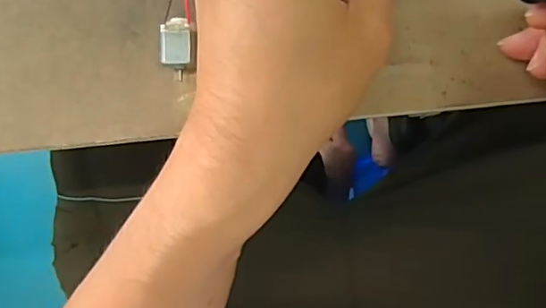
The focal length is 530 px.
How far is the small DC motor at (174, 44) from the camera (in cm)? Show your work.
Endpoints: (179, 17), (179, 79)
Real size ≈ 3.2 cm
Size in the image = 79 - 17 = 62 px
Distance = focal length × real size / size in the image = 530 × 3.2 / 62 = 27.4 cm
